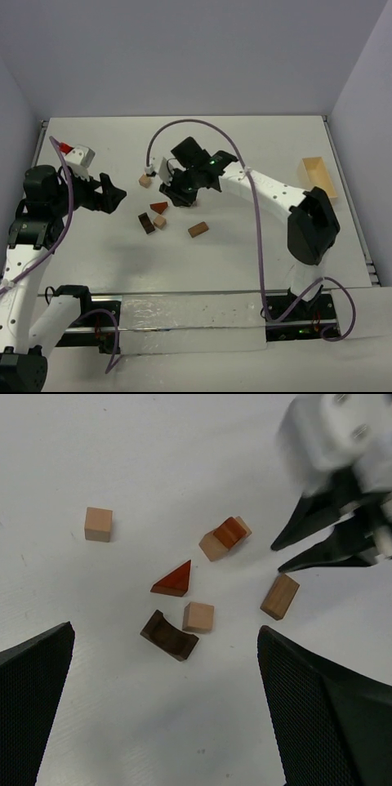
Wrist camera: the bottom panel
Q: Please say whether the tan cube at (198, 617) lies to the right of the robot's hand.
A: yes
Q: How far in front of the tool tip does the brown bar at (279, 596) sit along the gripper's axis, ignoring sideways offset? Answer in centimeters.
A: 18.7 centimeters ahead.
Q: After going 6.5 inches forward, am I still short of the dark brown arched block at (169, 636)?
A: no
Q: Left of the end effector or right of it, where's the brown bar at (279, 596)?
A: For the brown bar at (279, 596), it's right.
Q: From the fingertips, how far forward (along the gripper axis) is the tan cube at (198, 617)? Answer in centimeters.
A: 13.5 centimeters forward.
